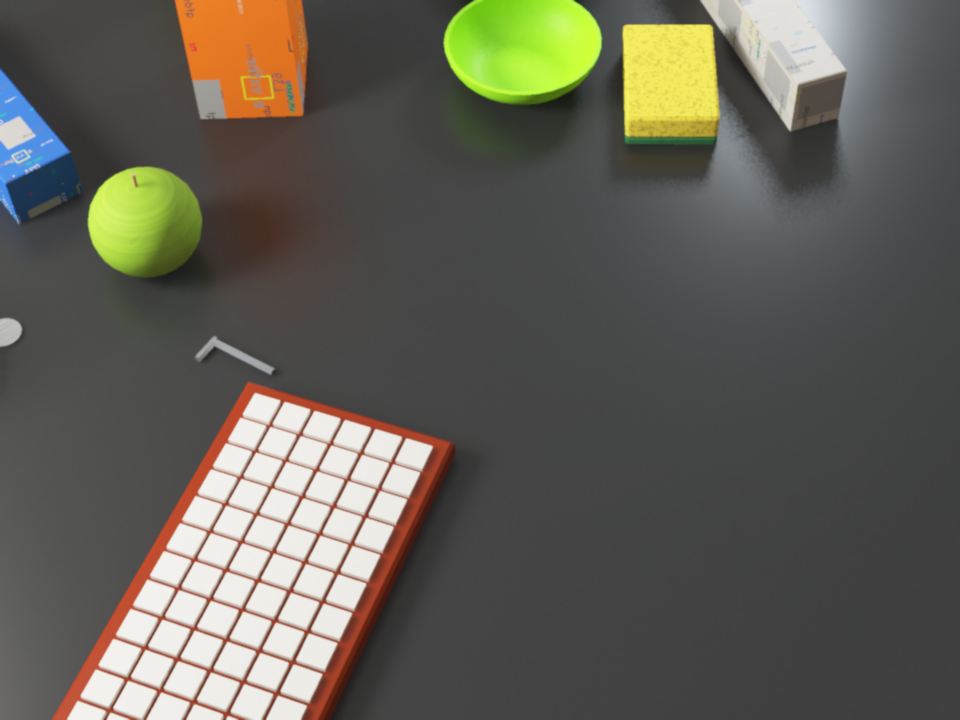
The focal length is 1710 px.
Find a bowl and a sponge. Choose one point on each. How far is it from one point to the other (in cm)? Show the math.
Bowl: at (522, 48), depth ≈ 118.7 cm
Sponge: at (670, 84), depth ≈ 113.1 cm
Difference in the image plane ≈ 10.2 cm
Depth difference = 118.7 - 113.1 = 5.6 cm
Straight-line distance = √(difference in the image plane² + depth difference²) = √(10.2² + 5.6²) = 11.6 cm
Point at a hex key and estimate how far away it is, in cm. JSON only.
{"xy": [234, 353], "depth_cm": 102.7}
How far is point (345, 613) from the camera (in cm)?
90.0
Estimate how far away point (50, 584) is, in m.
0.935
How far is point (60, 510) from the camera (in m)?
0.965
